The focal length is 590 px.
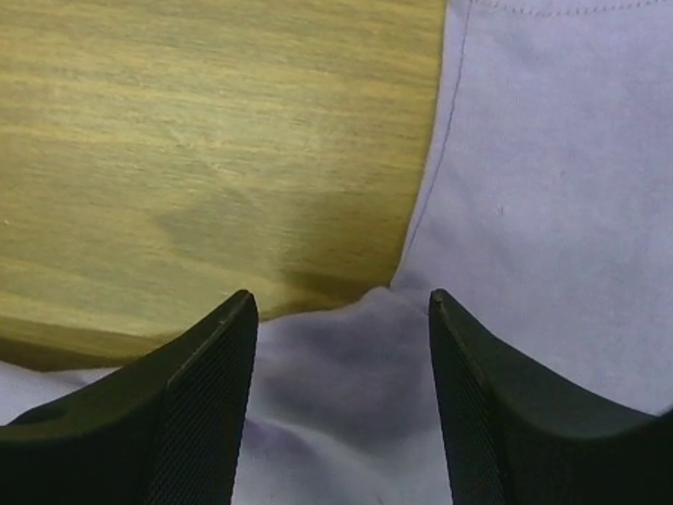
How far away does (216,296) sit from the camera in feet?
0.571

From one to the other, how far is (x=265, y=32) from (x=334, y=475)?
129 mm

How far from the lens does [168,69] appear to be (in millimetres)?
163

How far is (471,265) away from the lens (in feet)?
0.533

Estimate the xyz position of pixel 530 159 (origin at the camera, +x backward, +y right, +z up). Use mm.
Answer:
(-156, 52, 25)

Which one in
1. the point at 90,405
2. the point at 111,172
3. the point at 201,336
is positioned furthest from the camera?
the point at 111,172

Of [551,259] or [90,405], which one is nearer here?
[90,405]

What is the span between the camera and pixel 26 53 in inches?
6.58

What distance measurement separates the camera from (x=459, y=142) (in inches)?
6.18

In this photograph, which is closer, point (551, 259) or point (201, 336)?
point (201, 336)

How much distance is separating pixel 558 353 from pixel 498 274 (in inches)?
1.13

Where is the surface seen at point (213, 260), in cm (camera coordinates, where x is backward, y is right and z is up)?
(-17.2, -3.6, -0.2)

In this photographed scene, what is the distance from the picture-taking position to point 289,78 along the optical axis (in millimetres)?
160

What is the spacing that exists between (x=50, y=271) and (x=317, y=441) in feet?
0.311

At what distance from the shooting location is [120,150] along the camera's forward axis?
16.9 cm

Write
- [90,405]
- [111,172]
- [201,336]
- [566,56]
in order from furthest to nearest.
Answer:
[111,172] > [566,56] > [201,336] > [90,405]

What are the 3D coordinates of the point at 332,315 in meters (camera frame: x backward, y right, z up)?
(-0.170, -0.001, -0.018)

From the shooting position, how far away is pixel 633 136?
0.151 metres

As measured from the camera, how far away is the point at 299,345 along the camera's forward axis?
0.172 metres

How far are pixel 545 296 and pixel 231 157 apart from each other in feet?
0.315

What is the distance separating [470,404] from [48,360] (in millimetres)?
142

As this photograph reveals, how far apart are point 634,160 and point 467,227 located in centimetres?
4.8

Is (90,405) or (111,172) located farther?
(111,172)
